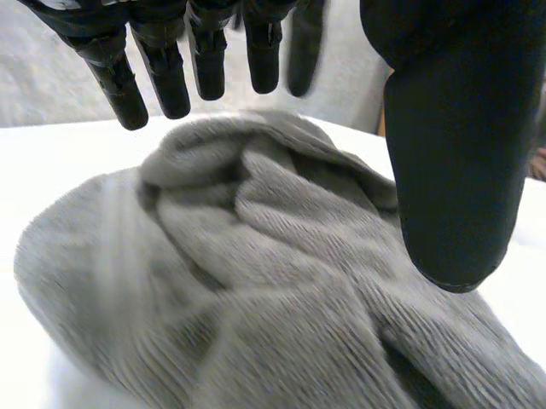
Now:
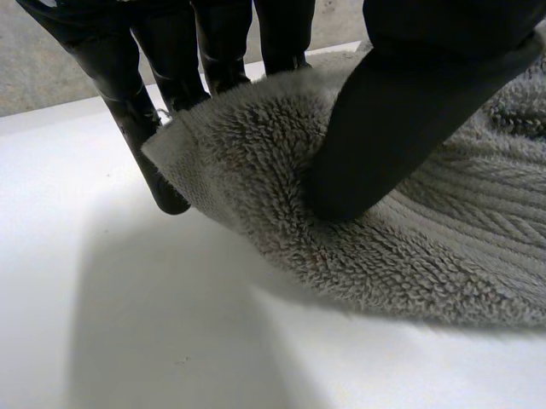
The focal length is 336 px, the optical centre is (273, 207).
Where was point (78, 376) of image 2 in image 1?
out of view
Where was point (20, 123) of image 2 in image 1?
out of view
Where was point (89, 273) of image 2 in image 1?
out of view
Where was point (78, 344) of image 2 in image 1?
out of view
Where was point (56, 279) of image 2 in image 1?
out of view
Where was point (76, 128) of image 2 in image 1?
out of view
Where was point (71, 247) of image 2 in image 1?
out of view
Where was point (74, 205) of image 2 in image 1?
out of view
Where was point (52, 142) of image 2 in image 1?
out of view
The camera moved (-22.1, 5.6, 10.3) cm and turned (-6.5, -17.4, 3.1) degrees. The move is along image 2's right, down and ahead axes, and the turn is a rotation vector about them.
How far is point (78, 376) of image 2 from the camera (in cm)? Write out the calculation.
Same point in image 1: out of view, so can't triangulate
Depth ≈ 17.8 cm
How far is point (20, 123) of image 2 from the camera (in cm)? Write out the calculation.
Same point in image 1: out of view, so can't triangulate
Depth ≈ 43.5 cm
